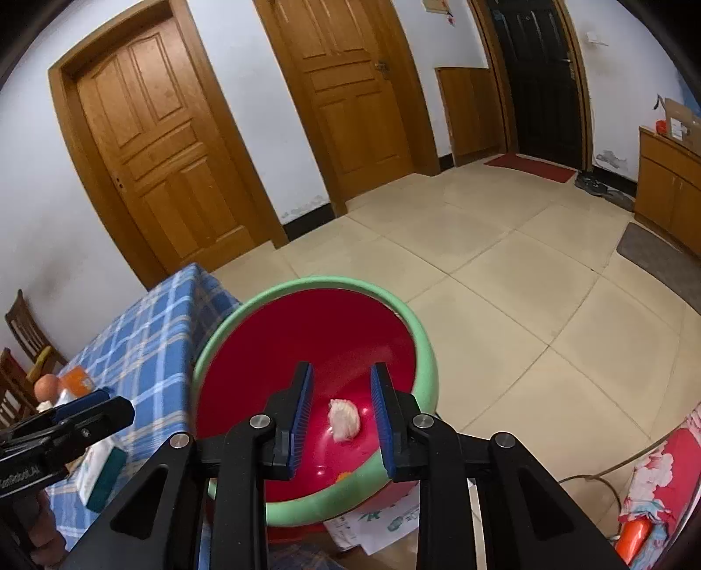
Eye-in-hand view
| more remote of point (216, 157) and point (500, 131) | Point (500, 131) |
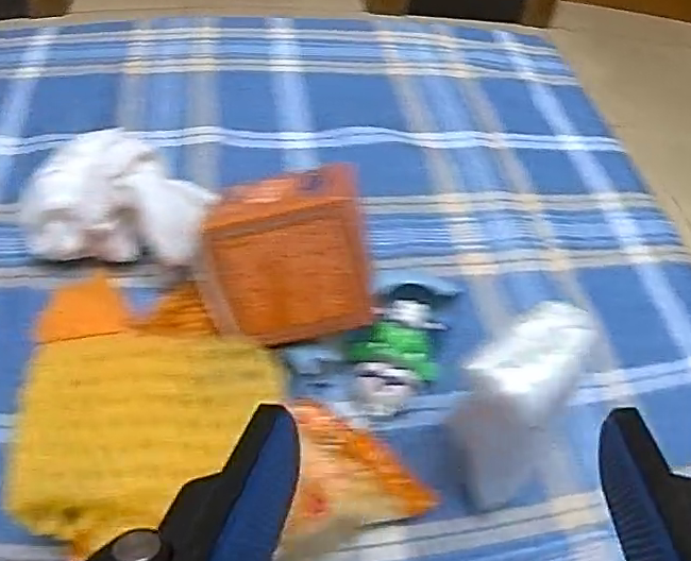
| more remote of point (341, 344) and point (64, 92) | Point (64, 92) |
